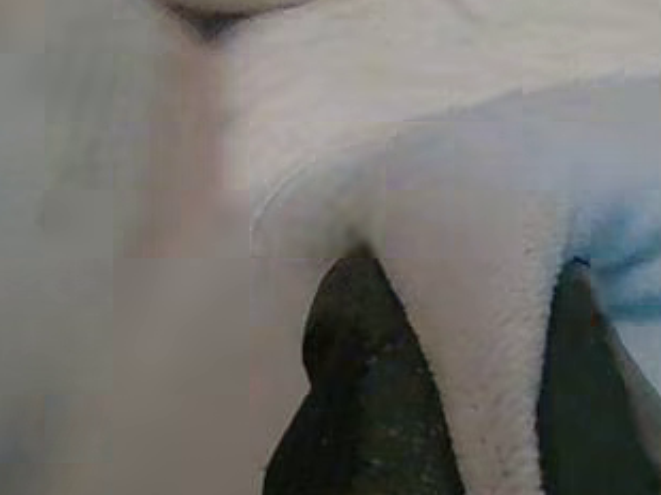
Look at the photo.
Input: depth of the spot at pixel (45, 412)
(A) 0.365 m
(B) 0.741 m
Output: A
Input: I want to know how far the spot at pixel (276, 146) is from the camera.
(A) 1.424 m
(B) 2.708 m
(C) 0.749 m
Output: C
Input: What's the z-distance of the spot at pixel (416, 361) from the camera?
(A) 0.068 m
(B) 0.035 m
(C) 0.132 m
Output: A
Input: Distance of the spot at pixel (478, 442) from the lens?
(A) 0.062 m
(B) 0.094 m
Output: A
Input: Could you estimate how far the spot at pixel (13, 284) is from the camera?
(A) 0.391 m
(B) 0.133 m
(C) 0.273 m
(D) 0.191 m
Output: A
